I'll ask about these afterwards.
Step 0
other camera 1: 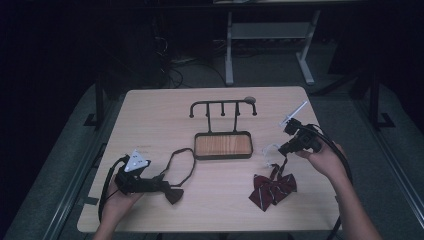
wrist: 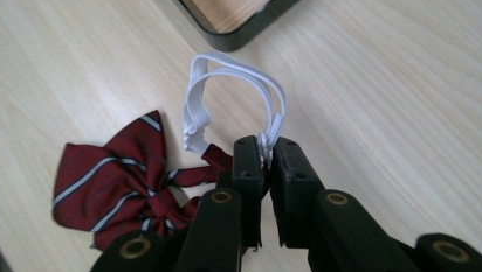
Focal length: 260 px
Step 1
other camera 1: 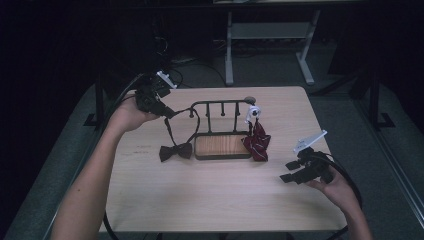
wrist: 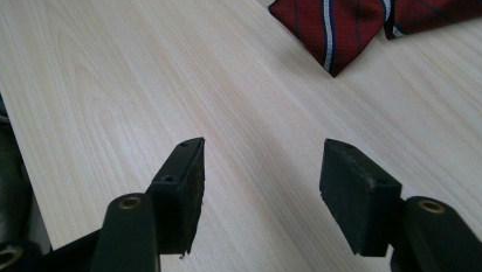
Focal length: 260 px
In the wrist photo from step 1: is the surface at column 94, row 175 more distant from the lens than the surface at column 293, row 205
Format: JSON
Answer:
{"result": true}
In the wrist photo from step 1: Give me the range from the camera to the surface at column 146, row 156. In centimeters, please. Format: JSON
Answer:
{"result_cm": 17.4}
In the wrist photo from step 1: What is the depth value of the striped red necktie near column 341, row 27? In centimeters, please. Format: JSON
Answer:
{"result_cm": 15.4}
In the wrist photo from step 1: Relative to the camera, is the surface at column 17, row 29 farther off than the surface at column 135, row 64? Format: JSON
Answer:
{"result": true}
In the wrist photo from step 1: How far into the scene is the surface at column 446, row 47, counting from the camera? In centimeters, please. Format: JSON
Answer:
{"result_cm": 16.1}
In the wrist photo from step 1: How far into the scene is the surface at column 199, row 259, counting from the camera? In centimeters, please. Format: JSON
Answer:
{"result_cm": 15.0}
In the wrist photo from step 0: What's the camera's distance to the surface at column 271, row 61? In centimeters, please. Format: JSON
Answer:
{"result_cm": 19.3}
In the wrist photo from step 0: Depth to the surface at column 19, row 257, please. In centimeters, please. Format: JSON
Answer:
{"result_cm": 19.5}
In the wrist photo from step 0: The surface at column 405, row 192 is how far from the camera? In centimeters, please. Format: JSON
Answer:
{"result_cm": 17.9}
